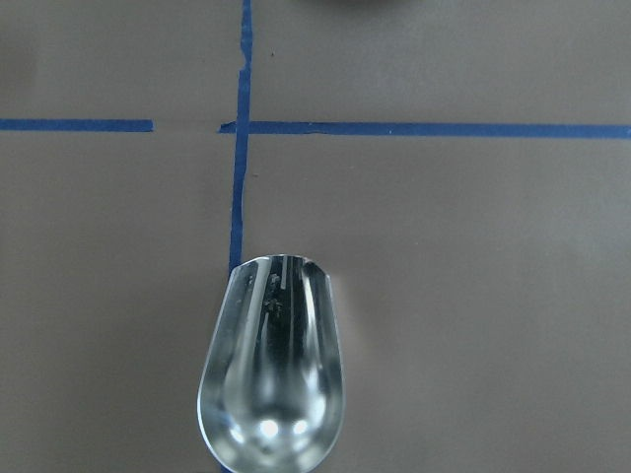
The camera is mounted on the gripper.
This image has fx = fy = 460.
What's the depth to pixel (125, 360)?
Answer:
About 35.5 centimeters.
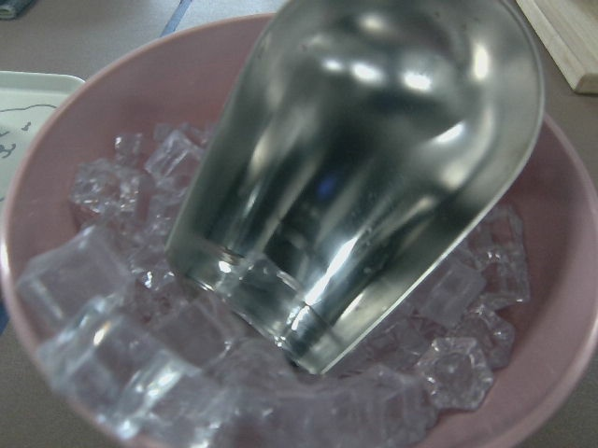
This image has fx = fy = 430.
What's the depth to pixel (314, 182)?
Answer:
About 16.4 centimeters.
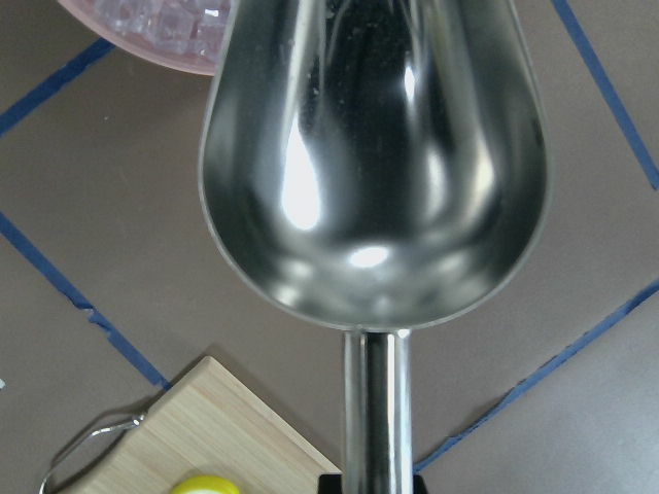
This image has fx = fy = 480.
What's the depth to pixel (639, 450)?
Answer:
About 43.2 centimeters.
